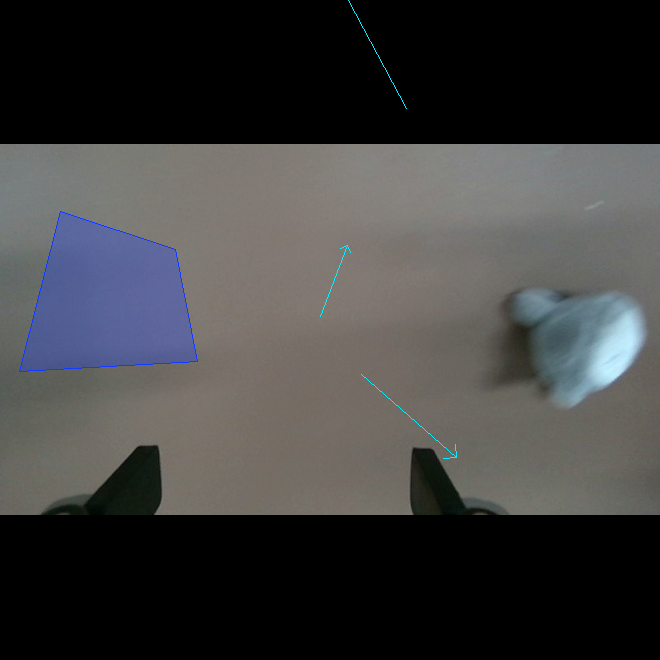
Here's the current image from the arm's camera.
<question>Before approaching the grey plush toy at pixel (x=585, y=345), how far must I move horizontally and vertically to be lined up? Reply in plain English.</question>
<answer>Roughly 239 mm right and 17 mm up.</answer>
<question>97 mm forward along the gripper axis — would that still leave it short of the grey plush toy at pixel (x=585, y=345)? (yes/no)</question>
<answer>Yes</answer>
